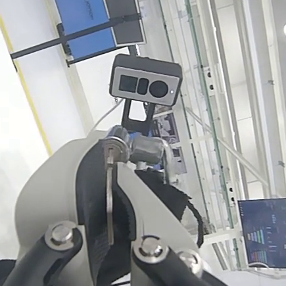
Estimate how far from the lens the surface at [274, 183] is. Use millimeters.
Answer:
5590 mm, roughly.
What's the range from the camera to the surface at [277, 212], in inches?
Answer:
168.0 in or so.
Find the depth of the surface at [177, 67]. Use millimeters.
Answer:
It's 302 mm away.
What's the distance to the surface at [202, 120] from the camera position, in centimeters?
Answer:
Approximately 619.1 cm.
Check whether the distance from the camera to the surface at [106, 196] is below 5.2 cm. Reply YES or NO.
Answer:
NO
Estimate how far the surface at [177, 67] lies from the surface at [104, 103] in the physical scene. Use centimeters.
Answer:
Approximately 444.5 cm.
